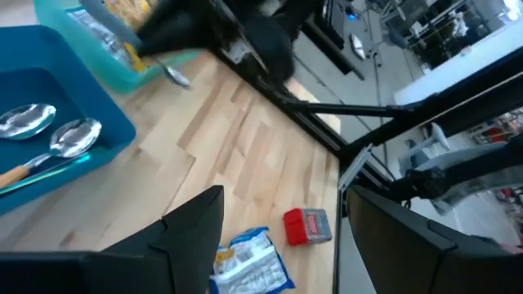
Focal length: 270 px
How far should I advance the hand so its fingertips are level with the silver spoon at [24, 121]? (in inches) Around 8.1 in.
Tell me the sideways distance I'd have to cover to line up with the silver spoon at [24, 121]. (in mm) Left by 294 mm.
